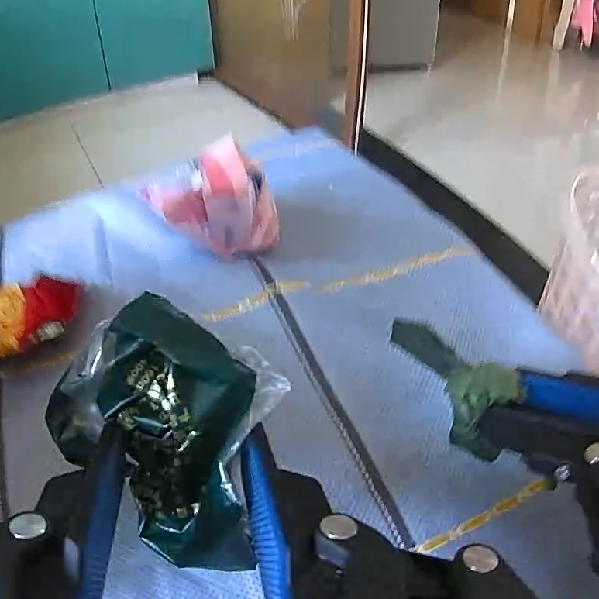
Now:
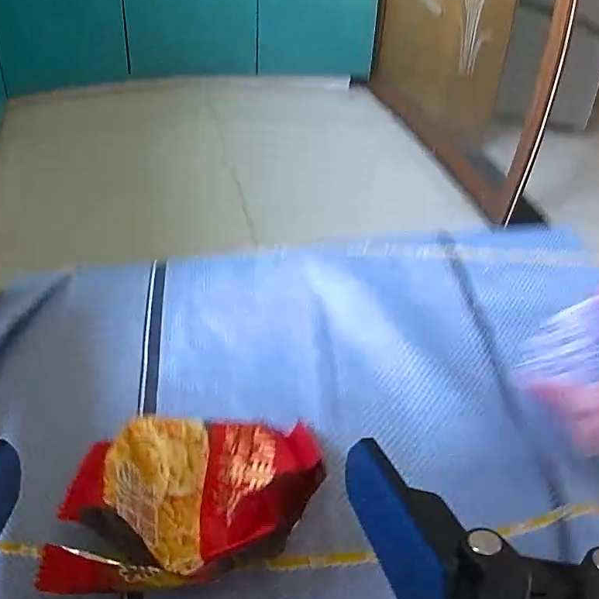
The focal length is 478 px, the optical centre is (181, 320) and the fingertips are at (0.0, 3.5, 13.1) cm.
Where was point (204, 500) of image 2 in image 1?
[23, 322]
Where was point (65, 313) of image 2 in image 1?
out of view
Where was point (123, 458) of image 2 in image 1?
out of view
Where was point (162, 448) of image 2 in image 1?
out of view
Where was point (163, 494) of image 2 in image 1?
out of view
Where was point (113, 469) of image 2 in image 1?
out of view
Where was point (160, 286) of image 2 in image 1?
[1, 238]
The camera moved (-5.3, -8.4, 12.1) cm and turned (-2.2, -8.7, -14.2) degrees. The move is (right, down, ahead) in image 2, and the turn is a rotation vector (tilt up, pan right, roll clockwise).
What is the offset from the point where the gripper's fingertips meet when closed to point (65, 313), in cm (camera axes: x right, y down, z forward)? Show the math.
Match in image 1: out of view, so can't triangulate
Depth ≈ 22.4 cm
Right of the camera ≈ -5.6 cm
Down from the camera ≈ -0.3 cm
From the fingertips = (right, down, depth) − fingertips = (-5.6, -0.3, 22.4) − (0.0, 3.5, 13.1) = (-5.6, -3.8, 9.3) cm
Is that point where the fingertips would close? no
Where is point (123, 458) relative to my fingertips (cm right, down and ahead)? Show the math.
Match in image 1: out of view, so can't triangulate
Depth ≈ 14.5 cm
Right of the camera = (x − centre x) × depth ÷ focal length = (123 − 181) × 14.5 ÷ 478 = -1.8 cm
Down from the camera = (y − centre y) × depth ÷ focal length = (458 − 320) × 14.5 ÷ 478 = 4.2 cm
From the fingertips = (right, down, depth) − fingertips = (-1.8, 4.2, 14.5) − (0.0, 3.5, 13.1) = (-1.8, 0.7, 1.4) cm
Is that point where the fingertips would close? maybe
